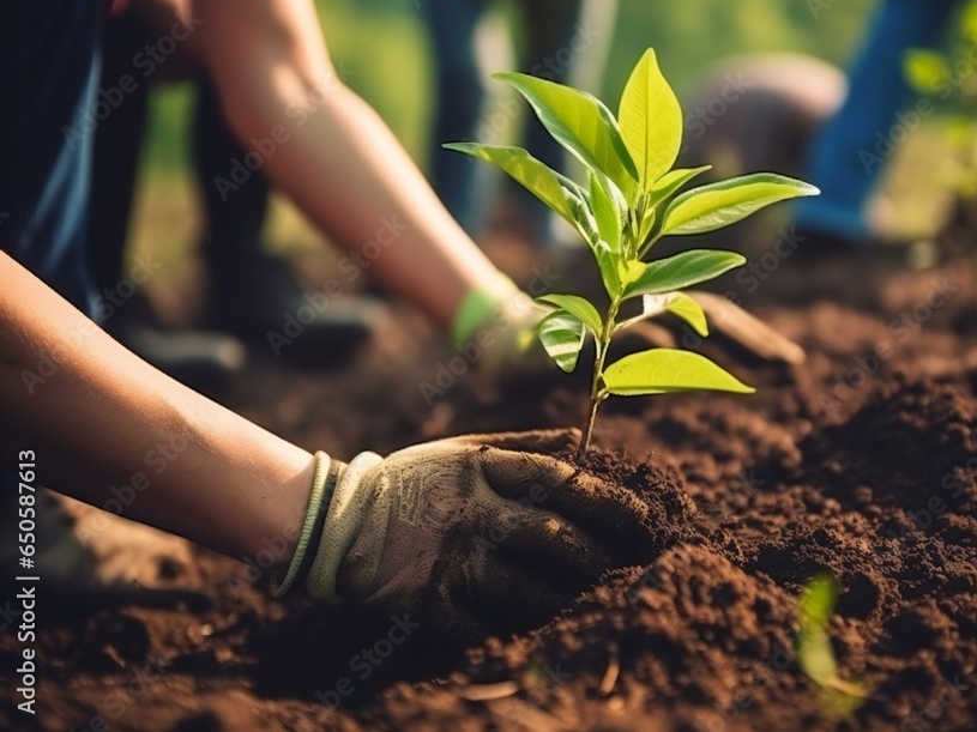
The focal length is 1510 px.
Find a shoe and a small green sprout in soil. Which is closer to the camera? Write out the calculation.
Shoe: pixel (287, 313), depth: about 162.2 cm
Small green sprout in soil: pixel (633, 225), depth: about 93.8 cm
Comparison: 93.8 < 162.2
Closer: small green sprout in soil
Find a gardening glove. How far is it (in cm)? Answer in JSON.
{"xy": [465, 531], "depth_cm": 93.5}
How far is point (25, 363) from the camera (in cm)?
88.5
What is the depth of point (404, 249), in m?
1.148
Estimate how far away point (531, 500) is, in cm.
94.4
